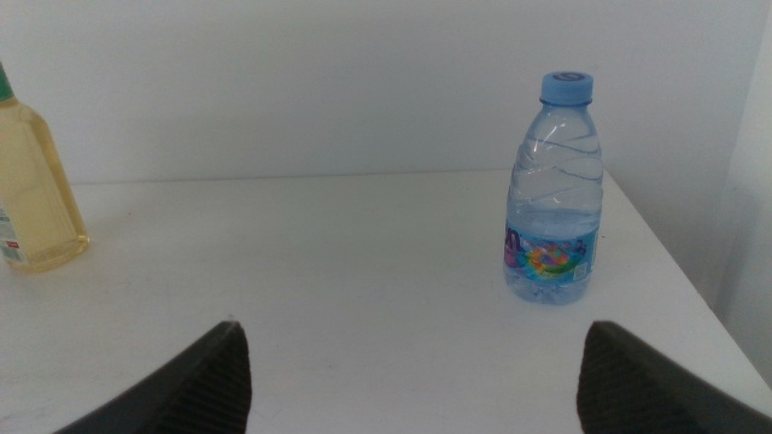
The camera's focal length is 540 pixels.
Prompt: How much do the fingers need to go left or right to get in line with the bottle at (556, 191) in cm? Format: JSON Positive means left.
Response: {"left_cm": -10.5}

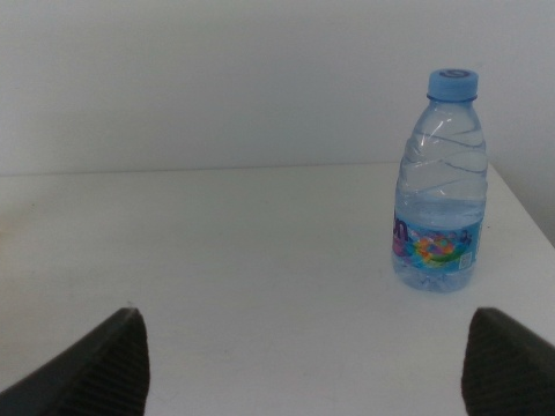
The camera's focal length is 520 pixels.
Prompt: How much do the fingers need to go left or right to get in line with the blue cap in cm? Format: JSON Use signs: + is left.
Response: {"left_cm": -10.2}

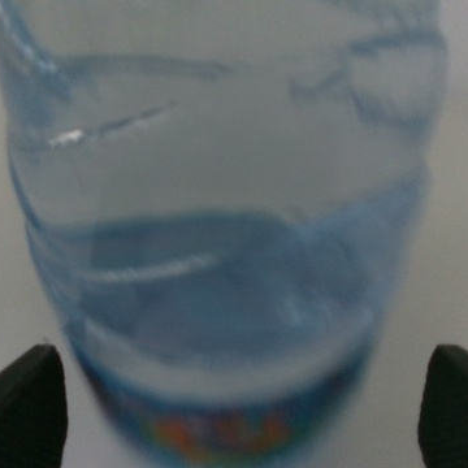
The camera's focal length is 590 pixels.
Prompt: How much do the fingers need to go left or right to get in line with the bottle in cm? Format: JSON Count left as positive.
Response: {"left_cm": 0.8}

